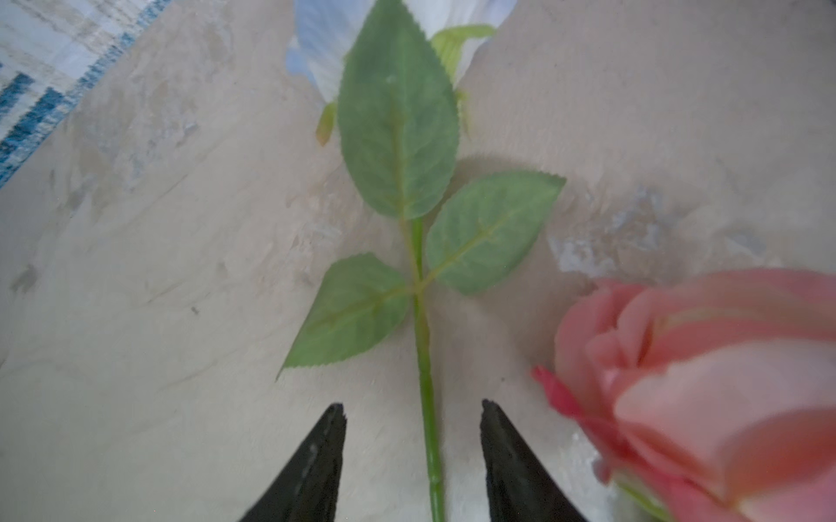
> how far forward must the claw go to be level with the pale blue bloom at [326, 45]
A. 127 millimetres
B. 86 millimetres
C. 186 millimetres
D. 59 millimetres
D. 59 millimetres
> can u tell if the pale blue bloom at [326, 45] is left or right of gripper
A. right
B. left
B. left
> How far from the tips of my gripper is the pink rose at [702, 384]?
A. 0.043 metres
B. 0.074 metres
B. 0.074 metres
